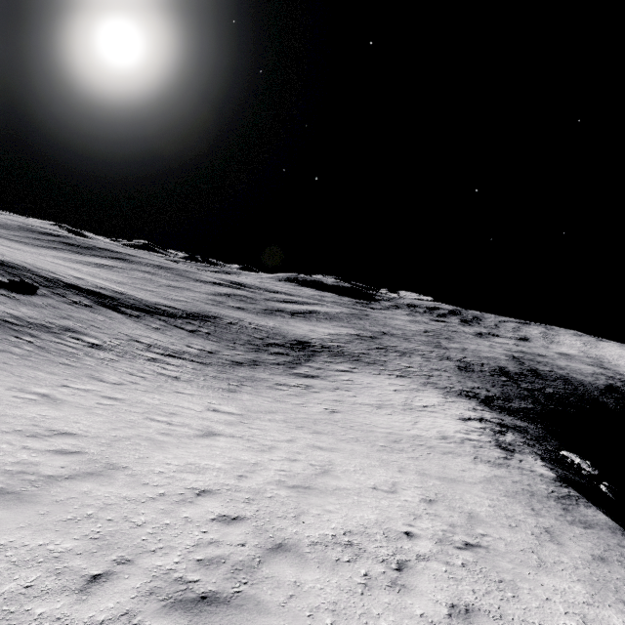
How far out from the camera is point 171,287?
202 ft

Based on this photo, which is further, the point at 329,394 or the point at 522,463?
the point at 329,394

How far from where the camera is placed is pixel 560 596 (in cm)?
582

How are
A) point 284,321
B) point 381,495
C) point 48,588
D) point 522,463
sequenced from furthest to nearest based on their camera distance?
point 284,321
point 522,463
point 381,495
point 48,588

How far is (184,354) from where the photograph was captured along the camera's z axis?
2464cm

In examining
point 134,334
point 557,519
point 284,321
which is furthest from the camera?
point 284,321

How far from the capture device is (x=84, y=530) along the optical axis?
4.74m

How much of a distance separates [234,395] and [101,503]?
12603mm

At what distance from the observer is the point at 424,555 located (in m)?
6.18

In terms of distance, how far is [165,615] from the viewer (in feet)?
12.0

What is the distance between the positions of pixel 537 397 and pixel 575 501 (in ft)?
112

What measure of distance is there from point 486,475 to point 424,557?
8030mm

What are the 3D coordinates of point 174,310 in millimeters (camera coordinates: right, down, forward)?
(-17577, -311, 39750)

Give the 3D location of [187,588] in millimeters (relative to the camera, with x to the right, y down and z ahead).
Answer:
(-1655, 3638, 4121)

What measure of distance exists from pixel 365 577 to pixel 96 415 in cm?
888

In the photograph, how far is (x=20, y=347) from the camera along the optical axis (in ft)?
47.7

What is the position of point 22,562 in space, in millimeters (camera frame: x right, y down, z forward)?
(-3625, 3136, 3912)

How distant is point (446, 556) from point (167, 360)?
796 inches

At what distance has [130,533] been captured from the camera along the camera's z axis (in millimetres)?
4918

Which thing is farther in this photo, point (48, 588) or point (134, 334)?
point (134, 334)

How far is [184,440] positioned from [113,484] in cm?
344

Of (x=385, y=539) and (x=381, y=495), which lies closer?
(x=385, y=539)

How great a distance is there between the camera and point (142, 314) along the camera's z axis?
32469 mm
